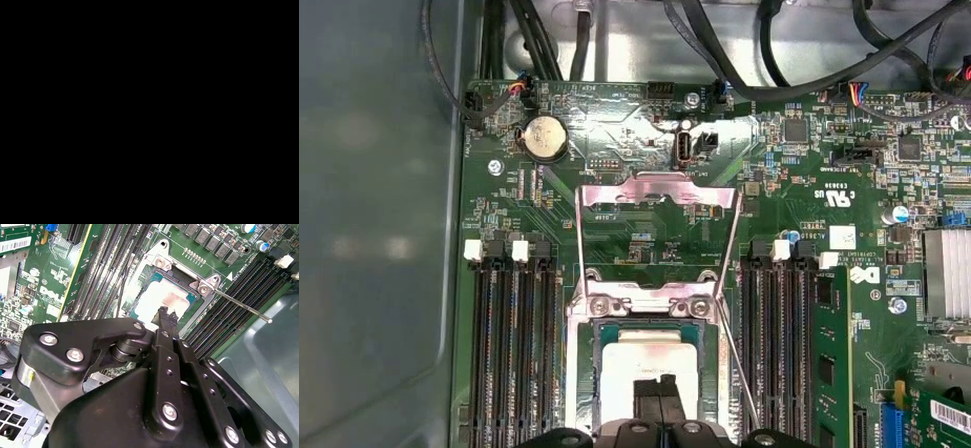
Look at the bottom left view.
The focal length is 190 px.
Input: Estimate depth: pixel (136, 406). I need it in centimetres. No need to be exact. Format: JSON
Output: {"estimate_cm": 7}
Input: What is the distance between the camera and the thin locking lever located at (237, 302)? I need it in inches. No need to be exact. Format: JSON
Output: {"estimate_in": 7}
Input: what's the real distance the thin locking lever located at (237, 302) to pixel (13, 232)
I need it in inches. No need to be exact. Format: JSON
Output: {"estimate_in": 7}
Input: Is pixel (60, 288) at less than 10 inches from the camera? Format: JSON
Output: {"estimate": true}
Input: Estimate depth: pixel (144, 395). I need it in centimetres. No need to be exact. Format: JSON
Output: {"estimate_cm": 7}
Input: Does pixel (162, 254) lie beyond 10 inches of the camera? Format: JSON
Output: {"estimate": false}
